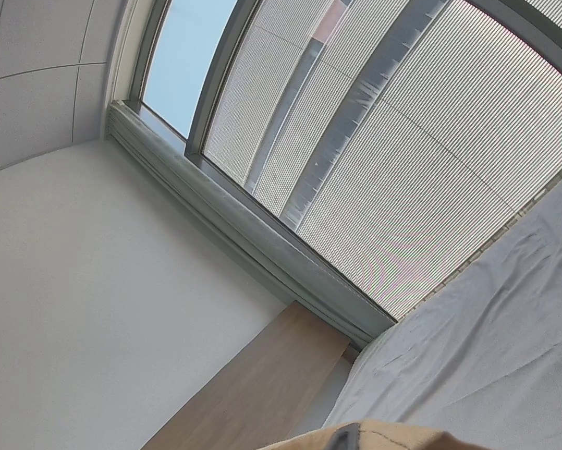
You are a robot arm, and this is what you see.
Distance, the surface at (187, 130) to the surface at (139, 256)? Roughly is fine.
94 centimeters
Of the surface at (201, 137) and the surface at (139, 256), which sits deeper in the scene?
the surface at (201, 137)
Taking depth into account, what's the distance between the surface at (391, 144) and the surface at (134, 150)? Roughly is fine.
174 centimeters
